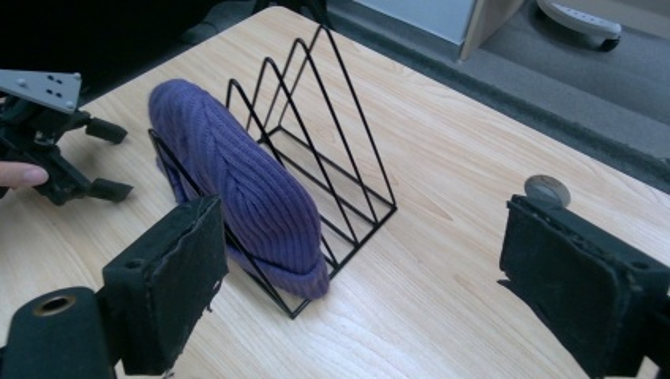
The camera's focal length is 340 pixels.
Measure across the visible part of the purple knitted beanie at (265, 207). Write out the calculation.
Real size: about 20.4 cm
Endpoints: (169, 81), (327, 288)
Size in pixels = sqrt((327 - 169)^2 + (288 - 81)^2) = 260 px
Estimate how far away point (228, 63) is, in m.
0.530
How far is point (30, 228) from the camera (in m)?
0.373
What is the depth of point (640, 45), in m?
1.493
